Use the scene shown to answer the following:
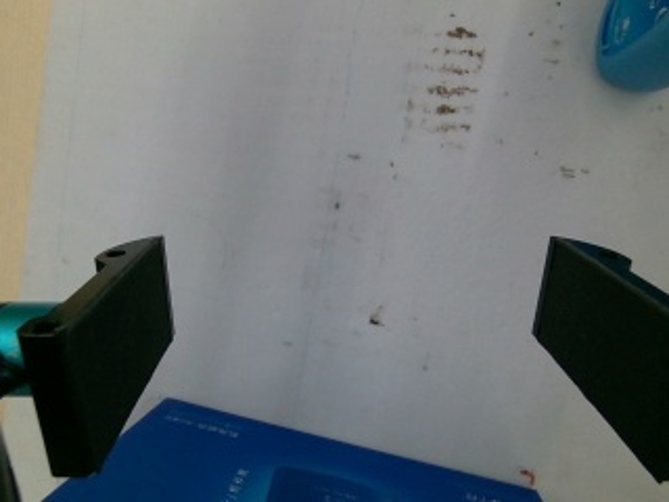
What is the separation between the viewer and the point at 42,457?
1.027 ft

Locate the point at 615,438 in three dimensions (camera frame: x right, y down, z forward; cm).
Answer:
(17.0, 11.3, 28.1)

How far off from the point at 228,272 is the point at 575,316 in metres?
0.227

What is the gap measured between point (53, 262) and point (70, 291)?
0.023 meters

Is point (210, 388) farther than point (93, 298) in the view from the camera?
Yes

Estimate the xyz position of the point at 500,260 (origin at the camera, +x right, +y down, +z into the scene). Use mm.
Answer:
(100, 6, 278)

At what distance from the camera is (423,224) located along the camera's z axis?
0.917 ft

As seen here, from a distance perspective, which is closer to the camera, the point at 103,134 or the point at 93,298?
the point at 93,298

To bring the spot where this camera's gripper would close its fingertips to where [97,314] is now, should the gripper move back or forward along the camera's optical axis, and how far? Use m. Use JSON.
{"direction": "back", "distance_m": 0.039}

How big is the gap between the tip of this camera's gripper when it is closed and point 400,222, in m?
0.173

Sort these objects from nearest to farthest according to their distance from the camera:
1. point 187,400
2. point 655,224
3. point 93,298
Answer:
point 93,298 < point 655,224 < point 187,400

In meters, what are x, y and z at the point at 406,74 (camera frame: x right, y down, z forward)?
(0.043, -0.106, 0.274)

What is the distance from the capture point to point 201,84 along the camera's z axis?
0.283 meters

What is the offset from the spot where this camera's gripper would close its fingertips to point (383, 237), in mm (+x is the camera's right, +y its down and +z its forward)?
(25, -15, 169)

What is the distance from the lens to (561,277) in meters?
0.101

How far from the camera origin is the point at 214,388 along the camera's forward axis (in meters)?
0.296

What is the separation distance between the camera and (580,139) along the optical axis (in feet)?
0.885

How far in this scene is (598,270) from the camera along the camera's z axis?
0.290 ft

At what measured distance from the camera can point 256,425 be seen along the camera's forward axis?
28.9 cm

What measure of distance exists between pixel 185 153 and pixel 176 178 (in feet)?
0.056

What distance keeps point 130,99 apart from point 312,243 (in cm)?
15.2

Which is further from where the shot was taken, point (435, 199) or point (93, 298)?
point (435, 199)

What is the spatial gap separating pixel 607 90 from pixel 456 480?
246 millimetres

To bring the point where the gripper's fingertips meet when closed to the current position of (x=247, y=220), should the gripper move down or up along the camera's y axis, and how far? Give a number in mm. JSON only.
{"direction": "up", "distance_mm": 26}

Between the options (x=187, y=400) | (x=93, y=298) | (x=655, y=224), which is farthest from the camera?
(x=187, y=400)

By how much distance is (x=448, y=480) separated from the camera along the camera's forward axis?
277 millimetres

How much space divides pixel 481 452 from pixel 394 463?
0.184ft
